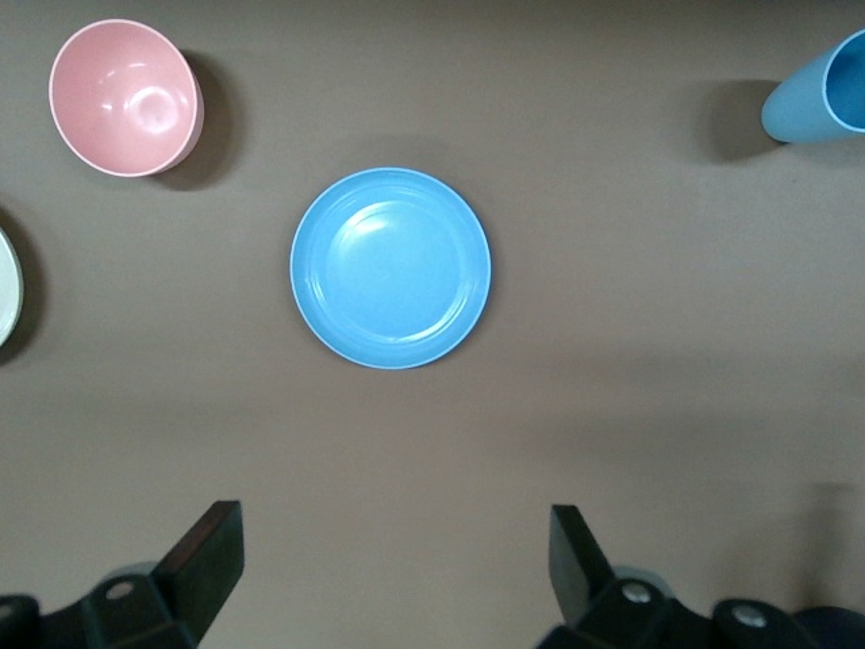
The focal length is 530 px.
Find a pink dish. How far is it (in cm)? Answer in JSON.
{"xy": [125, 93], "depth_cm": 50.2}
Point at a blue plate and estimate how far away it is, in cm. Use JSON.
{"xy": [388, 269], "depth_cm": 53.4}
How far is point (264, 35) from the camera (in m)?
0.51
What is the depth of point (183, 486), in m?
0.58
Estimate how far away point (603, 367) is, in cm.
54.7
